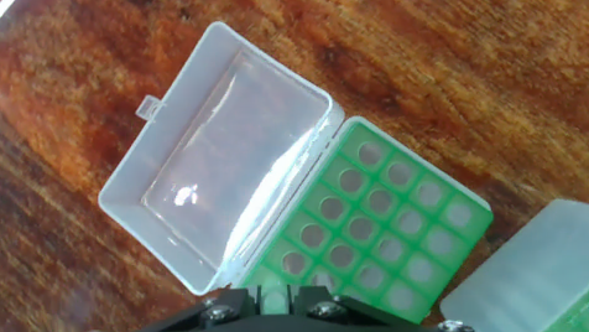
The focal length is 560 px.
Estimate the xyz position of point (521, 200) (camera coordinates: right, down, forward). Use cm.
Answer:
(16.4, 2.4, 41.0)

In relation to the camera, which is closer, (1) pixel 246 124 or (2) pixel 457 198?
(2) pixel 457 198

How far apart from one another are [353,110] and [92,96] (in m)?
0.191

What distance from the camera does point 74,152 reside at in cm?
40.9

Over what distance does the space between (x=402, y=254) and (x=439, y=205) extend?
0.031 metres

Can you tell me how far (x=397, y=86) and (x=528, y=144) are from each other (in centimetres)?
10.3

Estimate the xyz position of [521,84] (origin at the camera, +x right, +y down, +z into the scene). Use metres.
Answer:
(0.162, -0.058, 0.403)

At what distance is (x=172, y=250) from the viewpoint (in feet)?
1.329

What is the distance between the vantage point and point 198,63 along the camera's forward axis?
0.391 m

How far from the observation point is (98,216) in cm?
41.2

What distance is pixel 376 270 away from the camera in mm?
281

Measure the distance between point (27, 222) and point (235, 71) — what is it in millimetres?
190

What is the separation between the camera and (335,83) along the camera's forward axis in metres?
0.404

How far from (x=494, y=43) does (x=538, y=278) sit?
166 mm

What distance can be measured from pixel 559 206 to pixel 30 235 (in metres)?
0.378

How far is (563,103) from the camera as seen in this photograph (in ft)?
1.326

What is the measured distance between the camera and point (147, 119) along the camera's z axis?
405 millimetres

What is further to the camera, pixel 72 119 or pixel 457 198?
pixel 72 119

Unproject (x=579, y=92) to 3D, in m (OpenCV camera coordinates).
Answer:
(0.204, -0.053, 0.404)

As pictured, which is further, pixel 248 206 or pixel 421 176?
pixel 248 206

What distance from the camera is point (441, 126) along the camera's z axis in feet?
1.333
